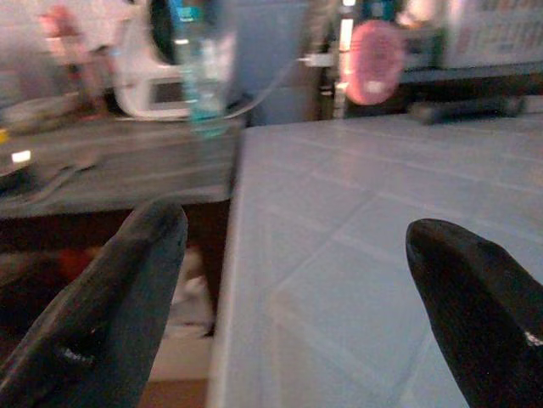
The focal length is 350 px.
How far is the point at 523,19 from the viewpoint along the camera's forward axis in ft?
2.112

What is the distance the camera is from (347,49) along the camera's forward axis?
0.622 metres

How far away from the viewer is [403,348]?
0.660 ft

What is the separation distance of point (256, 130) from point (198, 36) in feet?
0.659

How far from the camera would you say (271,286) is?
0.860 ft

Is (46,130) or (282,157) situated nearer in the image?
(282,157)

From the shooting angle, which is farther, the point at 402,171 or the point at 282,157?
the point at 282,157

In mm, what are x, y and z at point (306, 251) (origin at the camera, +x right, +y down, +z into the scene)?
(30, 44, 300)

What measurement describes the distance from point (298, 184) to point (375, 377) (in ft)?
0.899

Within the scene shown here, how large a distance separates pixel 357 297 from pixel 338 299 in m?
0.014

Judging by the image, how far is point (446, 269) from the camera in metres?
0.080

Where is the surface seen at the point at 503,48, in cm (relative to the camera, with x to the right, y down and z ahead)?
(45.5, -30.0, 66.7)

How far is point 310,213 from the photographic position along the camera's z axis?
36.2cm

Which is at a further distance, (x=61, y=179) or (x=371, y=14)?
(x=371, y=14)

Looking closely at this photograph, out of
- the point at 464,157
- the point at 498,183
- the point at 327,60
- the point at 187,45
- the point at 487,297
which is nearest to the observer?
the point at 487,297

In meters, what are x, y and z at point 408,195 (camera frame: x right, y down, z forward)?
(0.152, -0.006, 0.380)

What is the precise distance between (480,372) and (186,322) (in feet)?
2.813

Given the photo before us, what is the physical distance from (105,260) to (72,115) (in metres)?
0.994

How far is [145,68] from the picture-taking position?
0.805 m

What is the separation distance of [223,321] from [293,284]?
0.196 feet

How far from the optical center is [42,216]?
45.4cm

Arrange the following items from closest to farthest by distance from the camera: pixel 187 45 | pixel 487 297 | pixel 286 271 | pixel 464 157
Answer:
pixel 487 297, pixel 286 271, pixel 464 157, pixel 187 45

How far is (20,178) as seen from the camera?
0.509m
